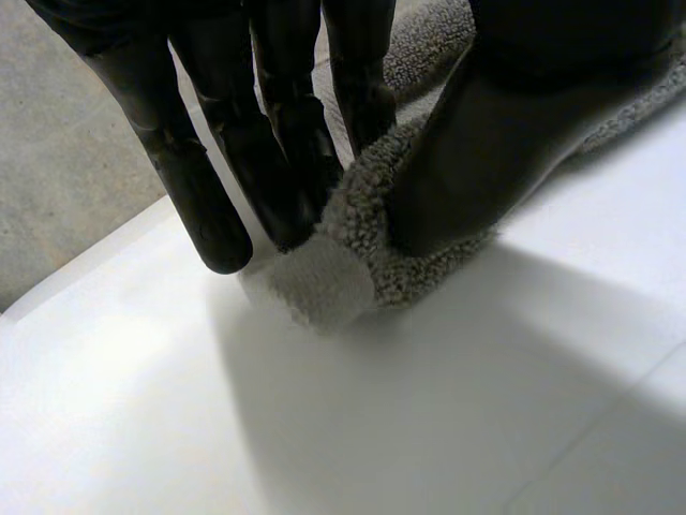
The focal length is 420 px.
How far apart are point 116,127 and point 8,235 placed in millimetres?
177

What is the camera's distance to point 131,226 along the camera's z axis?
1.624ft

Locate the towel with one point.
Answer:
[354, 240]

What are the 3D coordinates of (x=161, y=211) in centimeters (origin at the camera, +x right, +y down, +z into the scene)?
(-21.0, -5.7, 48.3)

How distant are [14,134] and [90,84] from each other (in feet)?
0.323

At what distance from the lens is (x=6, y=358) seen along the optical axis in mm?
325

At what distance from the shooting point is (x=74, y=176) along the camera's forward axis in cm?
49.4

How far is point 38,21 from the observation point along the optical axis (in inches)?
17.32

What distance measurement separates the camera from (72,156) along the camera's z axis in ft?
1.597

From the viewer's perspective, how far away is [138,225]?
1.580ft

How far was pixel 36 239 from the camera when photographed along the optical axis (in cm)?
49.8

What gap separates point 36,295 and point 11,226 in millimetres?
91

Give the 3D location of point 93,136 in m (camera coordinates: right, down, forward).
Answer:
(-0.294, -0.146, 0.490)

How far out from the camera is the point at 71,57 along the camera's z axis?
1.506 feet

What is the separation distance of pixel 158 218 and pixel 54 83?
18.7 cm
